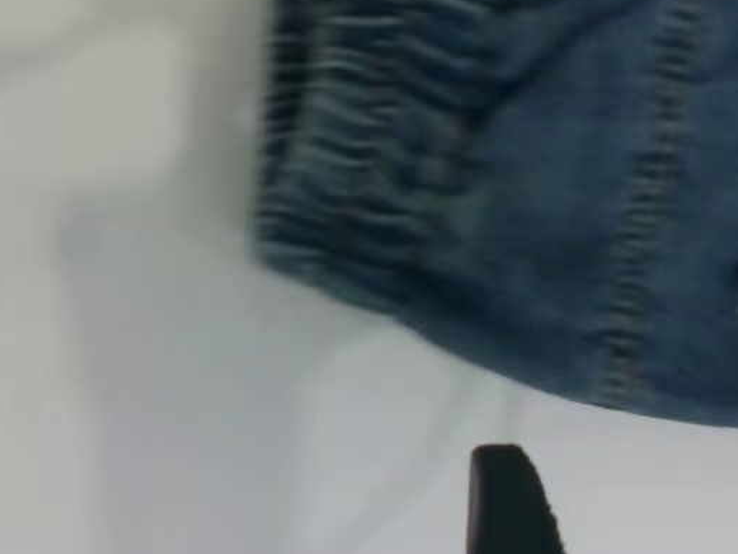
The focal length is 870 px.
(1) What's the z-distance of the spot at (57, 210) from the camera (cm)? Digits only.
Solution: 23.8
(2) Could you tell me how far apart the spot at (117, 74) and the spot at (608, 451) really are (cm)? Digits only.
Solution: 18.6
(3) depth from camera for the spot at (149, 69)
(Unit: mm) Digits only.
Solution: 240
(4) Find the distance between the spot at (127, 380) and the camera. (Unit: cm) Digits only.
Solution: 24.6
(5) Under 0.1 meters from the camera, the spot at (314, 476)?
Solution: No.
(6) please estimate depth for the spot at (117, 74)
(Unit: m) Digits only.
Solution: 0.239
